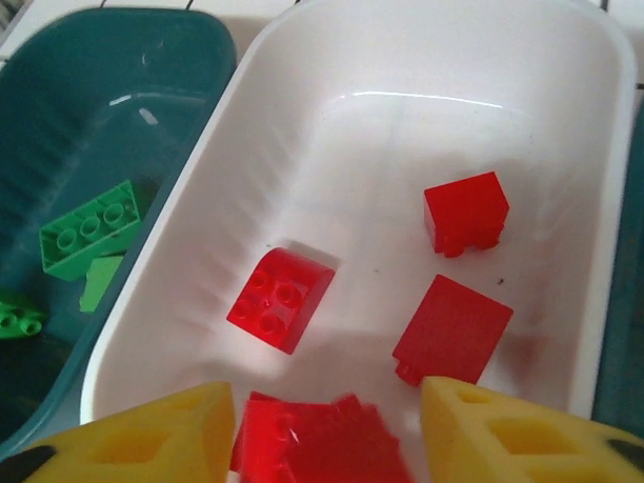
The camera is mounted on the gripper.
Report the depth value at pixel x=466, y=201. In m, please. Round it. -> It's 0.18 metres away.
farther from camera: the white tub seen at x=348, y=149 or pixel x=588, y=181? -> The white tub seen at x=348, y=149 is deeper.
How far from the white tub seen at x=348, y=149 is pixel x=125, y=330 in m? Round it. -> They're about 0.15 metres apart.
